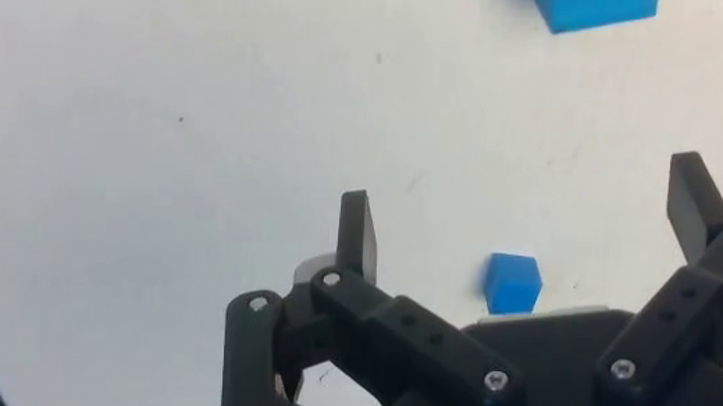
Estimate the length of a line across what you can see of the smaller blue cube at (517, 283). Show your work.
Real span ≈ 3.9 cm
Edge pixels: (484, 283), (541, 283)
Span in the image = 541 - 484 = 57 px
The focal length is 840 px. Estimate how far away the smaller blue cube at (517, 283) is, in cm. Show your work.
Distance = focal length * real span / span in the image = 840 * 3.9 / 57 = 57.5 cm
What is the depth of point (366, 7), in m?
0.440
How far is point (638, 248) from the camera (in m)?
0.560
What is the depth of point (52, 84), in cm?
45.5
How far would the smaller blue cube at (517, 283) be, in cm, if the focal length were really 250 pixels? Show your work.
Distance = focal length * real span / span in the image = 250 * 3.9 / 57 = 17.1 cm
